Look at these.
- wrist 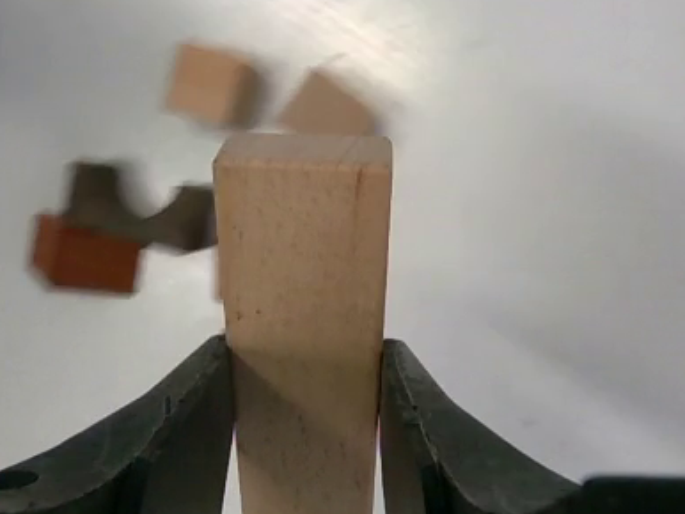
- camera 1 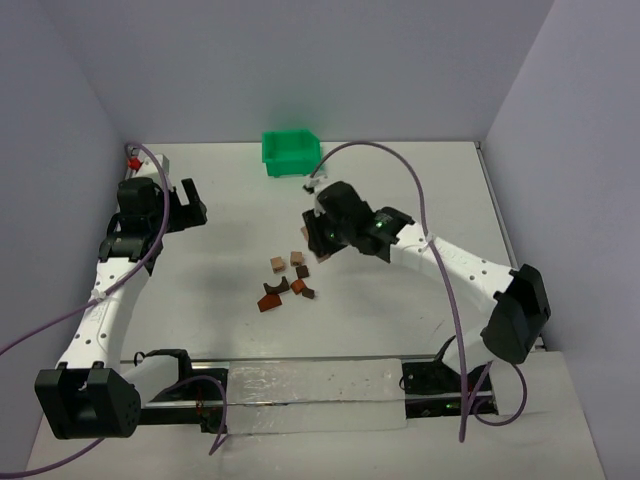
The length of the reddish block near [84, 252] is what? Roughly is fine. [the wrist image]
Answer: 0.05 meters
